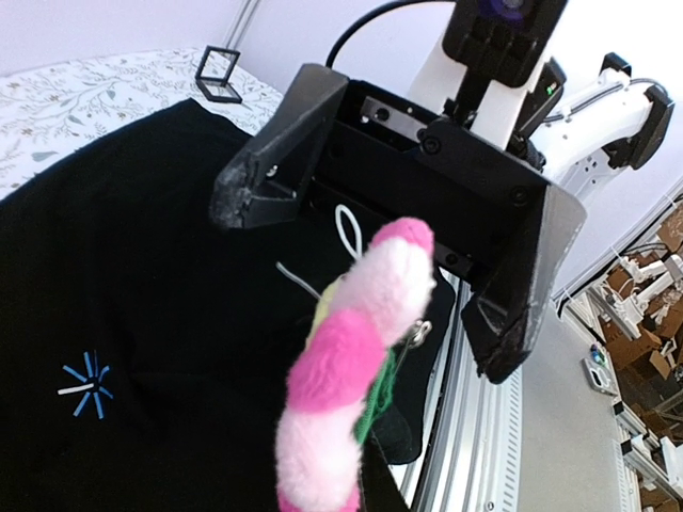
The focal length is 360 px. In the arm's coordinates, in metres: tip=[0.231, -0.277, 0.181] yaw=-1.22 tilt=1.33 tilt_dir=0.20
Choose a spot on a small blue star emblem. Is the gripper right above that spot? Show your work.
Small blue star emblem: pixel (93, 388)
Where the gripper would land: (204, 501)
Offset right in the picture ≈ -0.094 m
Offset up in the picture ≈ 0.054 m
Picture right, in the arm's axes = (cos(yaw), sin(yaw)) = (cos(-1.22), sin(-1.22)) = (0.344, -0.939)
Picture up, in the arm's axes = (-sin(yaw), cos(yaw)) = (0.939, 0.344)
Move = offset right × picture right + offset up × picture up = -0.094 × (0.344, -0.939) + 0.054 × (0.939, 0.344) = (0.018, 0.107) m
Target = tip + move = (0.231, -0.277) + (0.018, 0.107) = (0.249, -0.170) m
Distance to move = √(0.018² + 0.107²) = 0.109 m
Lined up (within 0.02 m)? 0.109 ≥ 0.02, so no
